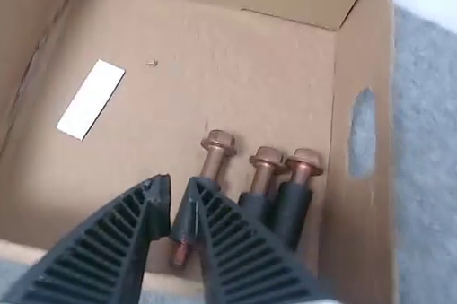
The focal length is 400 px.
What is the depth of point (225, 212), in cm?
11.4
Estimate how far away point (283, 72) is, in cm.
26.2
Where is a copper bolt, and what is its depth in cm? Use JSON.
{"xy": [216, 152], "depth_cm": 22.4}
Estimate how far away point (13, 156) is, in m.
0.224
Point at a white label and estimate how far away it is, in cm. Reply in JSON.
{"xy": [91, 99], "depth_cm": 24.0}
